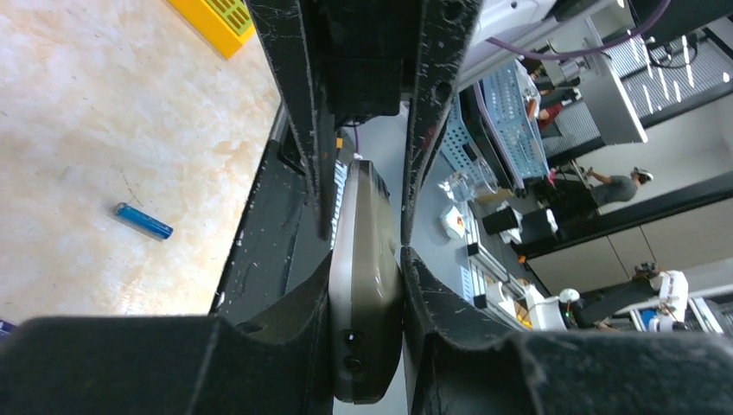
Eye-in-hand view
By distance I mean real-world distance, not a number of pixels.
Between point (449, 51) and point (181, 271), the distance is 26.8 cm.
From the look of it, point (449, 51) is 14.7 cm from the camera.
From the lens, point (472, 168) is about 82.8 cm away.
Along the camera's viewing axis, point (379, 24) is 16.1 cm out.
